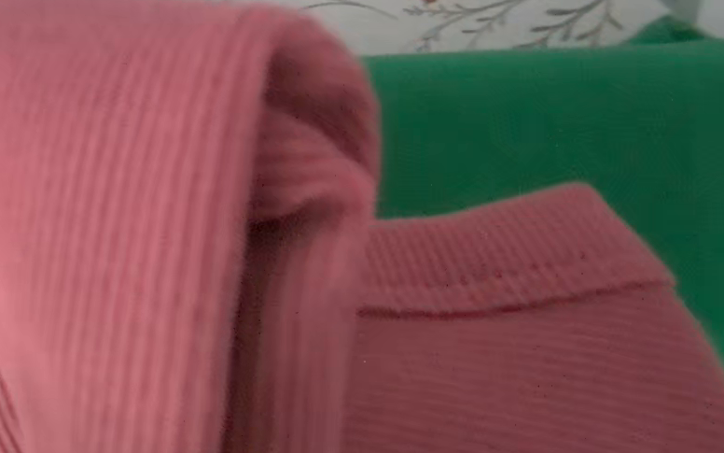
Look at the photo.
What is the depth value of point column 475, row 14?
236 mm
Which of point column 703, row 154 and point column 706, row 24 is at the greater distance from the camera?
point column 706, row 24
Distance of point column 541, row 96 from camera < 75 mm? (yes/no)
no
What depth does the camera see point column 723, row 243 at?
175 mm
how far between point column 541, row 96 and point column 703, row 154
34 mm
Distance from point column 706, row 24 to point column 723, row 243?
82 mm
